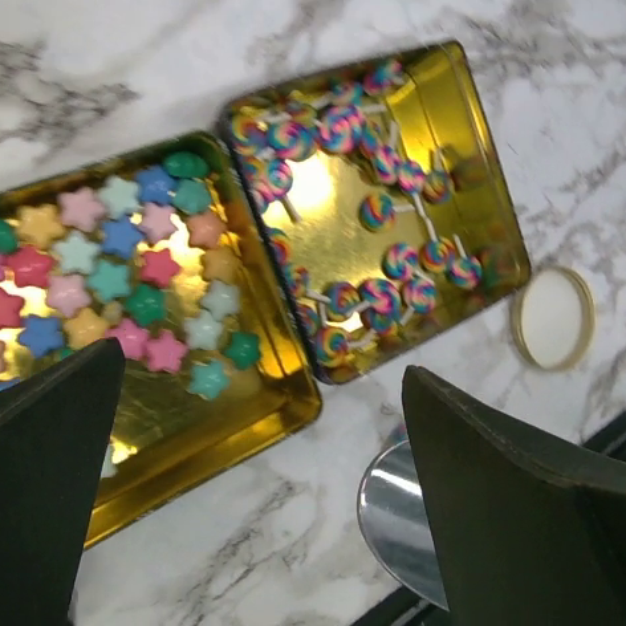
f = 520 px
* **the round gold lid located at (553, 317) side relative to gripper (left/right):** right
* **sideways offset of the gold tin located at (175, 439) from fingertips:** left 5.4 cm
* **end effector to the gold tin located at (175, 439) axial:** 5.9 cm
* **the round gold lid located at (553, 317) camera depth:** 42.8 cm
